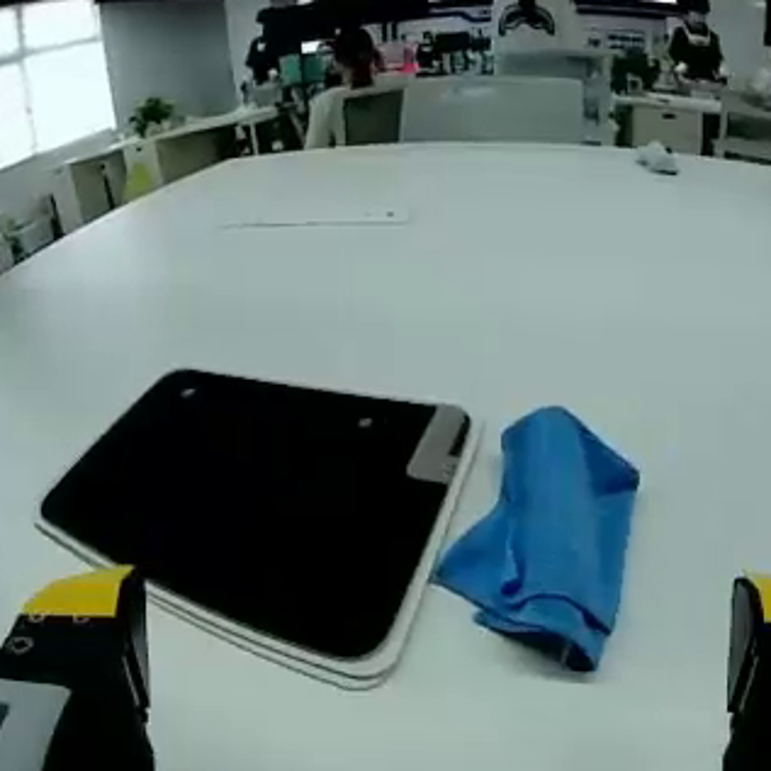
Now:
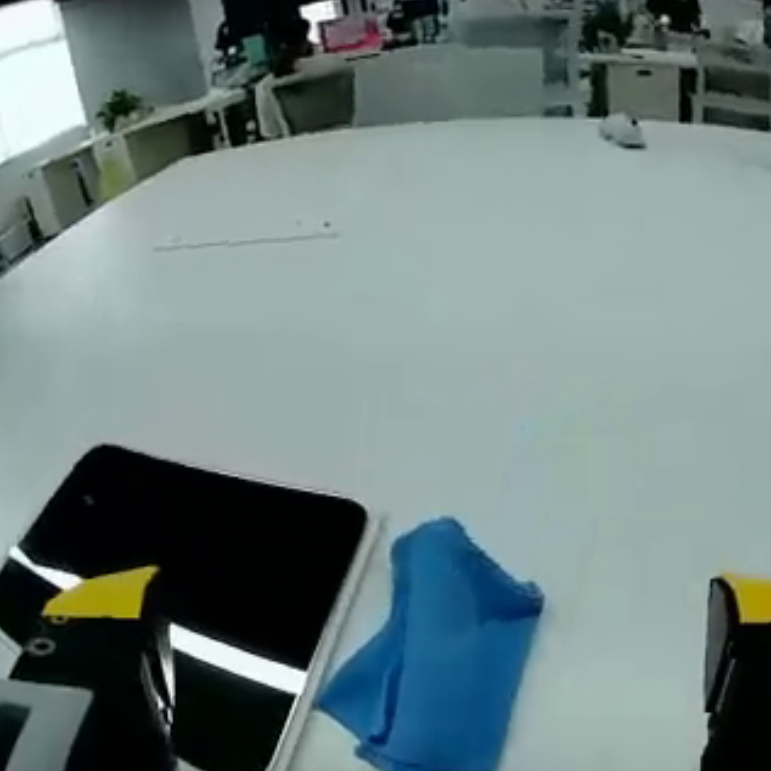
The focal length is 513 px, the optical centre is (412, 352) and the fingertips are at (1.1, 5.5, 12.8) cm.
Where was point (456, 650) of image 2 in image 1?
[574, 514]
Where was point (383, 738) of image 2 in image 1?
[516, 587]
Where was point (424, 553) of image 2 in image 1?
[537, 435]
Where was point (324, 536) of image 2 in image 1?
[426, 438]
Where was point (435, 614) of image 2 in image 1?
[553, 486]
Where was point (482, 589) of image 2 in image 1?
[593, 464]
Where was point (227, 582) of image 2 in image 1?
[321, 486]
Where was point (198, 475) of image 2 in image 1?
[289, 391]
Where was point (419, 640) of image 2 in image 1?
[540, 507]
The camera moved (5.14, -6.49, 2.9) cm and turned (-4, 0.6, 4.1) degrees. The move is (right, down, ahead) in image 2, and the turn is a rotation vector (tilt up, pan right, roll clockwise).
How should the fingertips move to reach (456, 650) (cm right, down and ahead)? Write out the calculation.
In image 1: (574, 514)
Lens distortion: too large to triangulate
Depth ≈ 16.6 cm
Right of the camera ≈ 1.6 cm
Down from the camera ≈ 11.0 cm
Offset = (right, down, depth) − fingertips = (1.6, 11.0, 16.6) − (1.1, 5.5, 12.8) = (0.5, 5.5, 3.8) cm
Between the fingers? no
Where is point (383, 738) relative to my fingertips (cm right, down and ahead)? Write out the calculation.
In image 1: (516, 587)
Lens distortion: too large to triangulate
Depth ≈ 14.6 cm
Right of the camera ≈ -1.1 cm
Down from the camera ≈ 13.9 cm
Offset = (right, down, depth) − fingertips = (-1.1, 13.9, 14.6) − (1.1, 5.5, 12.8) = (-2.2, 8.4, 1.8) cm
Between the fingers? no
